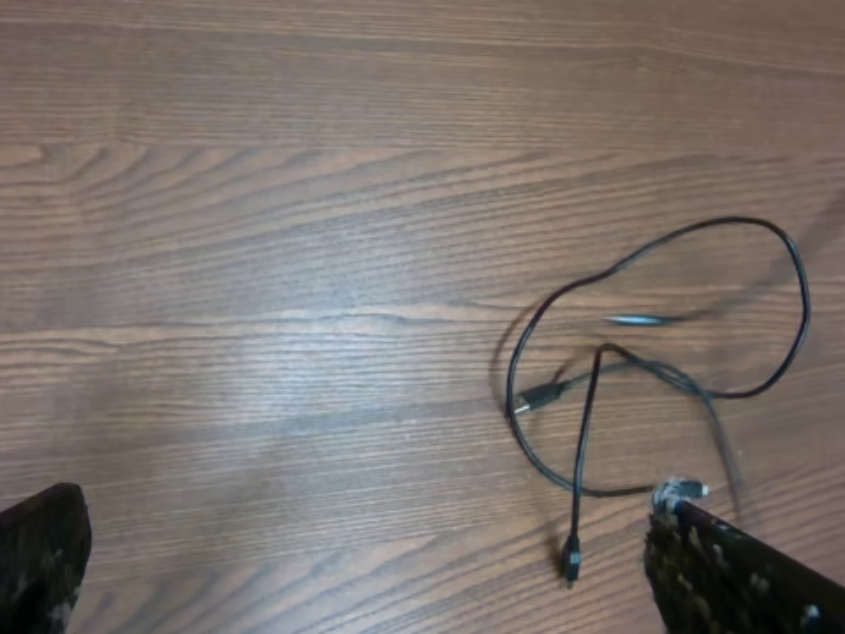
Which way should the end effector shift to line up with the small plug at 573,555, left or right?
right
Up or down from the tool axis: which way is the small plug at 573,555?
down
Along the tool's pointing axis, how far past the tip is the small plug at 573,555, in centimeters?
22.7 centimeters
